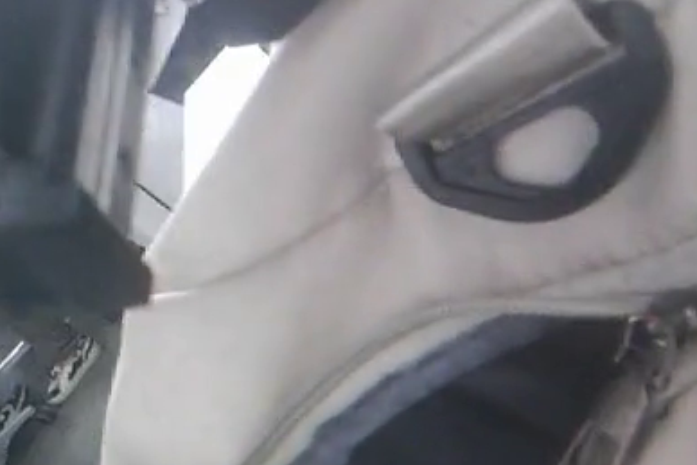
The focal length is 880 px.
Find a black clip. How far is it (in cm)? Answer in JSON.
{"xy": [622, 90], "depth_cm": 14.4}
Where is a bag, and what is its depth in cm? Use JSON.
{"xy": [539, 261], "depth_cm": 16.1}
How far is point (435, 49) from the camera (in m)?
0.156
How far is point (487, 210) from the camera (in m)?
0.160
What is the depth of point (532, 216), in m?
0.159
